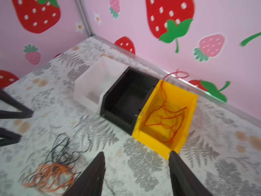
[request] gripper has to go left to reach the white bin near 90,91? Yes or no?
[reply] yes
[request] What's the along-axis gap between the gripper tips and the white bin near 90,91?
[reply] Around 13.1 inches to go.
